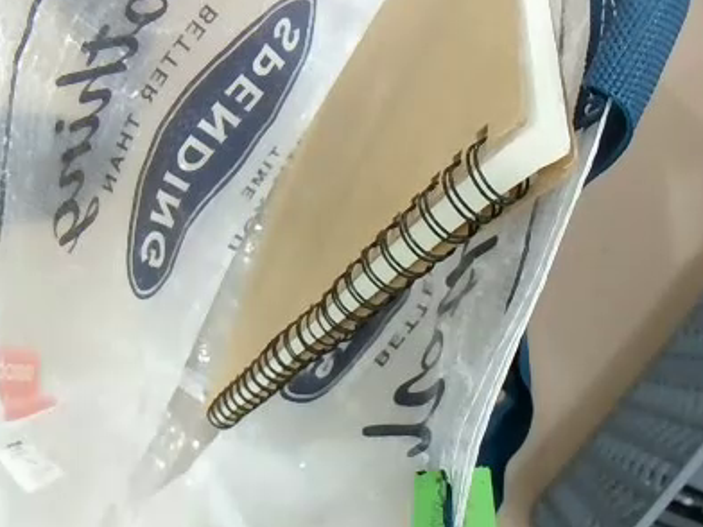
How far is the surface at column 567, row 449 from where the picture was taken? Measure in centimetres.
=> About 34.0 cm
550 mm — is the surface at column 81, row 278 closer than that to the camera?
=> Yes
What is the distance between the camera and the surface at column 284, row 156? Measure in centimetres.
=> About 34.5 cm
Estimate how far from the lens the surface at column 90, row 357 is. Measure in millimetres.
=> About 348 mm
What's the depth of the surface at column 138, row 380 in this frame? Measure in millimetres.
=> About 348 mm
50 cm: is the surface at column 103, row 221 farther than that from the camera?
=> No
